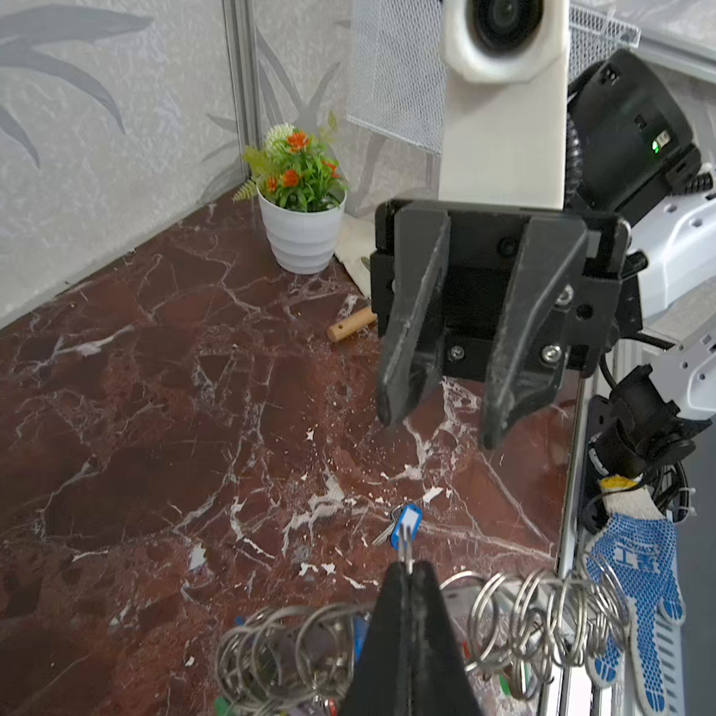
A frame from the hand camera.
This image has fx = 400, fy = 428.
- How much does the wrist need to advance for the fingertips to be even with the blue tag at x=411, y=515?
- Around 0.260 m
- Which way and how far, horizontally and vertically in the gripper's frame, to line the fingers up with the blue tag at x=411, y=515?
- Right by 0.004 m, down by 0.256 m
